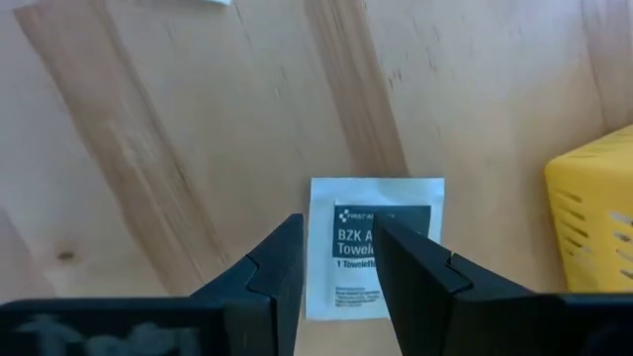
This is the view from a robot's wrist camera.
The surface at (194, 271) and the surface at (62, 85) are 7.2 cm apart.
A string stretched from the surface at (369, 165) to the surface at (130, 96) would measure 8.2 cm.
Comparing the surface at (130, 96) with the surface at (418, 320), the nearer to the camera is the surface at (418, 320).
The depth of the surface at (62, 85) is 9.7 cm.
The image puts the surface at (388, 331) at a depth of 13.1 cm.
